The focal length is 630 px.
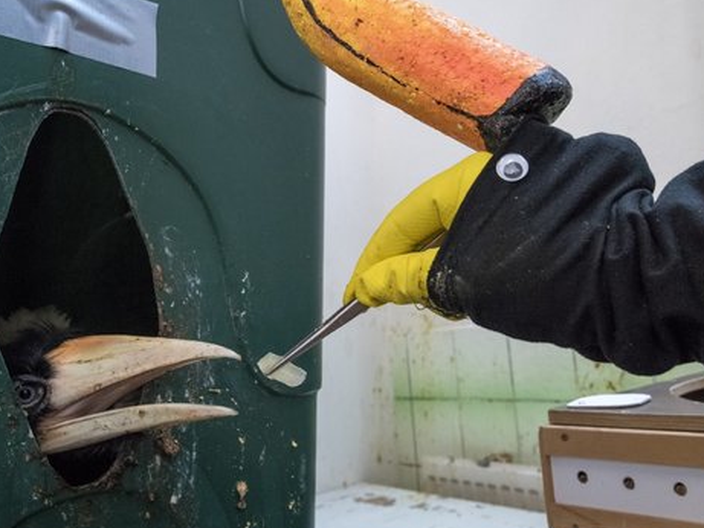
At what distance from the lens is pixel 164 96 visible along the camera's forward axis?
1.87ft

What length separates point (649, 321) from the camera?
0.38 meters

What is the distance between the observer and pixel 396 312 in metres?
1.92

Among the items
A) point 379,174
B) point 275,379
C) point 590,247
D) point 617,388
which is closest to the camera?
point 590,247

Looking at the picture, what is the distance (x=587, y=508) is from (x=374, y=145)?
1.39 meters

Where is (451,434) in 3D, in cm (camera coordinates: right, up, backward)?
(27, -47, -172)

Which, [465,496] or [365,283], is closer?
[365,283]

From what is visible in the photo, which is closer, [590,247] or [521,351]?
[590,247]

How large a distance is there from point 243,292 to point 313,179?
6.6 inches

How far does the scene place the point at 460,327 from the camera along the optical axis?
1.73 meters

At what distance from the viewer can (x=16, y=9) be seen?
477mm

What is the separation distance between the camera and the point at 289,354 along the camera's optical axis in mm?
628

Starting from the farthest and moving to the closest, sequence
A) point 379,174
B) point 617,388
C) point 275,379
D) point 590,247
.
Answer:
point 379,174
point 617,388
point 275,379
point 590,247

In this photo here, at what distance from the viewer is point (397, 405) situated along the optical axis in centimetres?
187

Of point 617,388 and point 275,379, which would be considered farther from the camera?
point 617,388

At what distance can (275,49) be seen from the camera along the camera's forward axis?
0.68 m

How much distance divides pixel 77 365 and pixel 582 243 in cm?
41

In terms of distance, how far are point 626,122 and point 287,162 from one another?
1104 mm

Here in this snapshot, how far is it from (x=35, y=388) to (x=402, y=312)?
1.45 metres

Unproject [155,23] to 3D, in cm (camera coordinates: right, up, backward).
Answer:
(-18, 22, -57)

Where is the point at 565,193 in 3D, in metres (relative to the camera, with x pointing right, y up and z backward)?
(0.14, 0.05, -0.40)

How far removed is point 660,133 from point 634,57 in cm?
20

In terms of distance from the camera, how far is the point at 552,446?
85 centimetres
